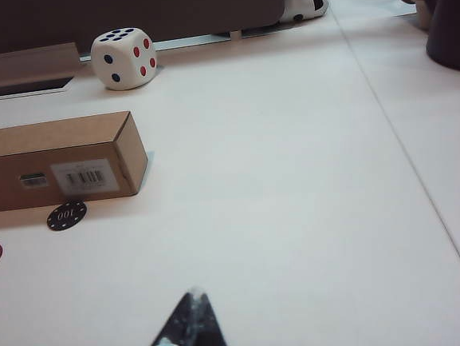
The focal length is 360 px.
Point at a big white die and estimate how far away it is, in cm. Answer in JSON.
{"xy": [125, 58], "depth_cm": 58.4}
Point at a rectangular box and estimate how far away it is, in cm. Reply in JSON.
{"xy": [50, 163], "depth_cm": 35.8}
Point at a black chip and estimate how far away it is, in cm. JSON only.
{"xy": [68, 215], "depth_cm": 36.7}
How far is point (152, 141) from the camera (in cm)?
46.6
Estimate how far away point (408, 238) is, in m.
0.281
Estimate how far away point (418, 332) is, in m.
0.223
